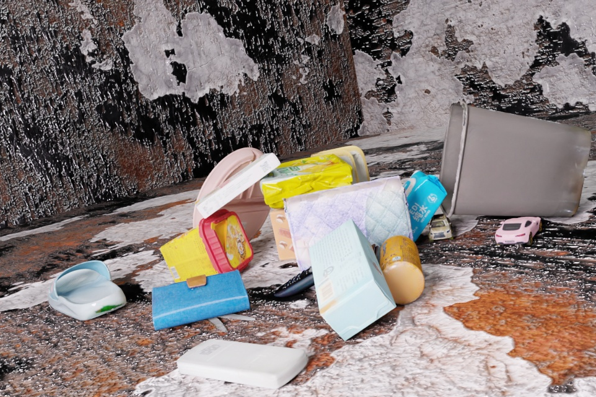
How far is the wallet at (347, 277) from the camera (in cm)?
82.5
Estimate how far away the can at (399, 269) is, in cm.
78.7
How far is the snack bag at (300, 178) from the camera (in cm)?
104.2
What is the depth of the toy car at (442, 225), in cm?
99.8
